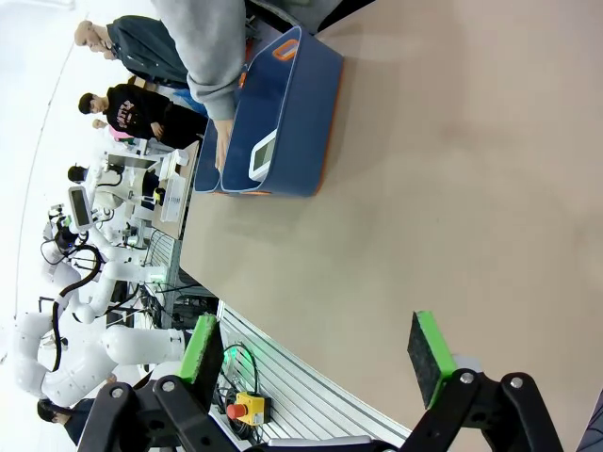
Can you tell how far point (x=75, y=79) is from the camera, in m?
roughly 3.990 m

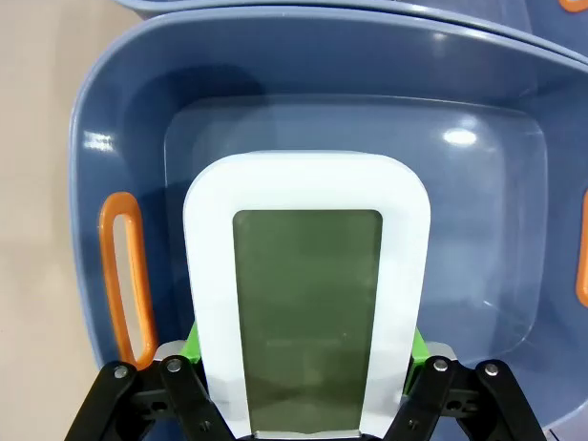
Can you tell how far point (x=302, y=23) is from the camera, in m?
roughly 0.109 m

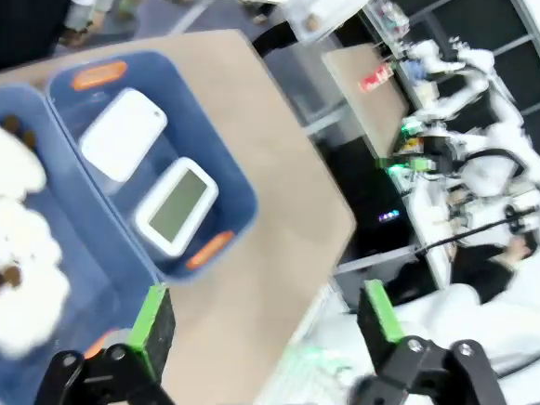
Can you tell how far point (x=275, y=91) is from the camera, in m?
roughly 0.792 m

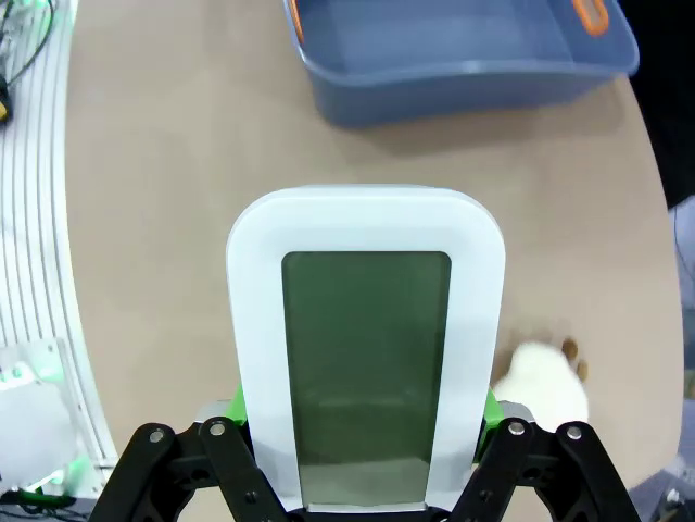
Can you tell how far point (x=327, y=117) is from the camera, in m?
roughly 0.299 m

